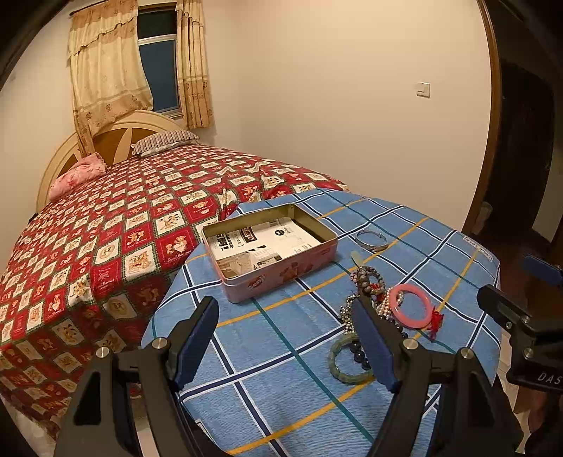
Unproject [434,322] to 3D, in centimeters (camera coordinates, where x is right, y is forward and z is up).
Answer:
(21.4, 23.6, -11.3)

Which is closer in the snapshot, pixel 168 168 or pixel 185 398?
pixel 185 398

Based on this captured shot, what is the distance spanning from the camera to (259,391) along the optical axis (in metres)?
0.19

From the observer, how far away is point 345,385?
0.629ft

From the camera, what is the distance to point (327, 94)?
135.8cm

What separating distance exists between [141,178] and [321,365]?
1183 millimetres

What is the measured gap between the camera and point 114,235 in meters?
0.47

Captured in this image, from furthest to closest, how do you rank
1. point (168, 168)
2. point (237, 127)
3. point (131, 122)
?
point (237, 127)
point (131, 122)
point (168, 168)

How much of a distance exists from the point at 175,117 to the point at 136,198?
1664 mm

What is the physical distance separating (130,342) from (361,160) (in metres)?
1.66

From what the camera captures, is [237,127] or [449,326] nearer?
[449,326]

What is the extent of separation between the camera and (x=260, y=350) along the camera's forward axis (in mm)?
235

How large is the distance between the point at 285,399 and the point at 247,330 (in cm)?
10.5

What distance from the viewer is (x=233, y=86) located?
200.5 cm

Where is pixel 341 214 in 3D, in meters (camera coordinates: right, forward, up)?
(0.135, 0.488, 0.065)

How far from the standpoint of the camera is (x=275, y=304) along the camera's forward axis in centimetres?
29.7

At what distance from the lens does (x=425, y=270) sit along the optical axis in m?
0.33

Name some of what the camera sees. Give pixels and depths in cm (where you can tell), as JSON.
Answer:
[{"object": "green bangle", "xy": [343, 362]}, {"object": "pink bangle", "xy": [412, 307]}, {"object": "red patterned quilt", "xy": [106, 229], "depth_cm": 50.9}, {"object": "blue checked cloth", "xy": [282, 352], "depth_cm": 23.4}, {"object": "pink open tin", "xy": [278, 272], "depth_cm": 30.9}, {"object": "silver bangle", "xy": [371, 240]}]
